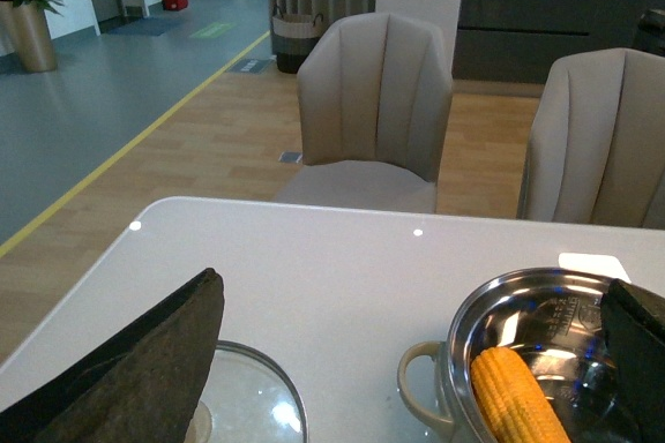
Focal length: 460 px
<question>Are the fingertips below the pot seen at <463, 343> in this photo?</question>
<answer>no</answer>
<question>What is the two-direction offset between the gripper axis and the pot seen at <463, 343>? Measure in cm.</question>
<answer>right by 6.9, down by 22.3</answer>
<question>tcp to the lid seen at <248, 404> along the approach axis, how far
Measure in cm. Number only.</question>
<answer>21.0</answer>
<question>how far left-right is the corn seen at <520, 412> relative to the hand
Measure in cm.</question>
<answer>right by 10.4</answer>
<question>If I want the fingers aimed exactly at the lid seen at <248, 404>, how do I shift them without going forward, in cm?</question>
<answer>left by 12.6, down by 33.8</answer>
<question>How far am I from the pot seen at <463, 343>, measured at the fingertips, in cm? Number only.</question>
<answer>29.8</answer>
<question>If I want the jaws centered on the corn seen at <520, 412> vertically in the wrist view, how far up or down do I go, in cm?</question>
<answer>down by 24.1</answer>
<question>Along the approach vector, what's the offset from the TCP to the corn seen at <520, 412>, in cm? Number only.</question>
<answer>13.4</answer>
